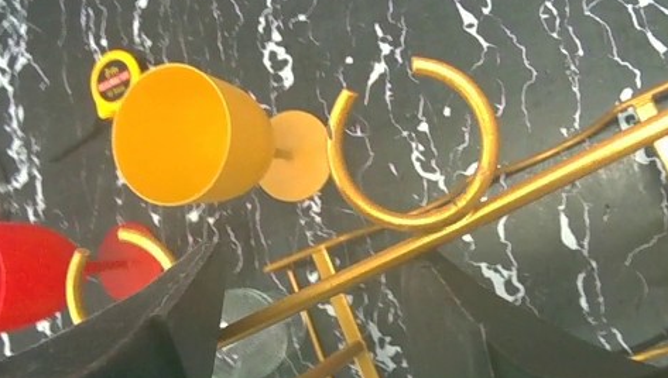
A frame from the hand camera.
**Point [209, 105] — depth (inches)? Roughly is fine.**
Depth: 16 inches.

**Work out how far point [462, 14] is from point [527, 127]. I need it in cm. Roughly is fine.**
That's roughly 10 centimetres.

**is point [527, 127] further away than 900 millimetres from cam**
no

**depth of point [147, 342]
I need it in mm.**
Looks like 86 millimetres.

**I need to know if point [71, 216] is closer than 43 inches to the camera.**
yes

